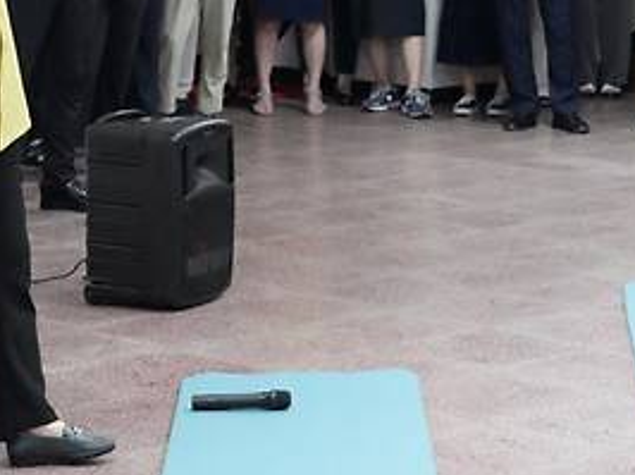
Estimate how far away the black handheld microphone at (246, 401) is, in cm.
496.9
